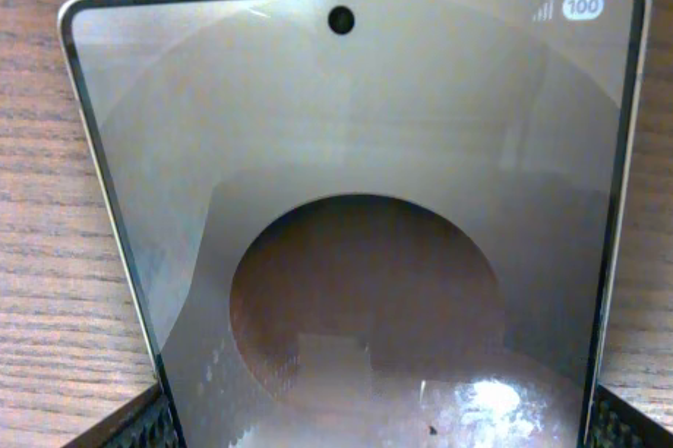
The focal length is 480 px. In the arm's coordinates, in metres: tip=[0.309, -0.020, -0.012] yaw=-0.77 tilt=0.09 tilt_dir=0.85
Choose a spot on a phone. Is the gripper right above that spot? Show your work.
Phone: at (360, 133)
Going straight down, the gripper lands at: (387, 411)
Error right in the image ≈ -0.003 m
Error up in the image ≈ 0.055 m
Image right, in the arm's axes = (cos(yaw), sin(yaw)) = (cos(-0.77), sin(-0.77)) = (0.718, -0.696)
Image up, in the arm's axes = (-sin(yaw), cos(yaw)) = (0.696, 0.718)
Move = error right × image right + error up × image up = -0.003 × (0.718, -0.696) + 0.055 × (0.696, 0.718) = (0.036, 0.042) m
New position = tip + move = (0.309, -0.020) + (0.036, 0.042) = (0.345, 0.022) m
Length of the move = √(0.036² + 0.042²) = 0.055 m
Lined up (within 0.02 m)? 0.055 ≥ 0.02, so no
